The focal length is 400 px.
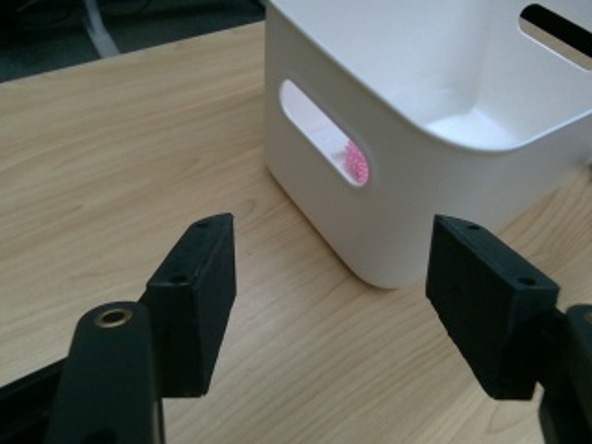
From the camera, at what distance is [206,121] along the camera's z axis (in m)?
0.37

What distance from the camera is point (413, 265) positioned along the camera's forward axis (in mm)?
250

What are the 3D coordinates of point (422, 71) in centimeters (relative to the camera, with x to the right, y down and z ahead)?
(12.8, -15.2, 40.4)

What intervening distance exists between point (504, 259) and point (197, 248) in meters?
0.06

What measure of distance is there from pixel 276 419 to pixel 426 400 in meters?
0.09

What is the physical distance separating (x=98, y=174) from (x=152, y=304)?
287mm

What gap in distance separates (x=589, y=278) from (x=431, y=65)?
240mm

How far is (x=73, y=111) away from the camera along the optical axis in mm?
360

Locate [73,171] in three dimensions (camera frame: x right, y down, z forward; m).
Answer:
(-0.179, -0.041, 0.319)

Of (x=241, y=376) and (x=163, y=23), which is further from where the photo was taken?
(x=163, y=23)

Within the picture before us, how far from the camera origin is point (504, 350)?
7.4cm

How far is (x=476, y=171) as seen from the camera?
0.17 meters

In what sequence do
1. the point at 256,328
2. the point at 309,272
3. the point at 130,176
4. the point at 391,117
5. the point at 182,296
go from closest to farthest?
the point at 182,296, the point at 391,117, the point at 256,328, the point at 309,272, the point at 130,176

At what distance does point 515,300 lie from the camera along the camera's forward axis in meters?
0.07

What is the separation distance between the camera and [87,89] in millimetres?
379

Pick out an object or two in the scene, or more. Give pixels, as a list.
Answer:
- pink toy (356, 161)

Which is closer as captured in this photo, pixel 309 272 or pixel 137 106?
pixel 309 272

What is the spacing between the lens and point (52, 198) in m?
0.30
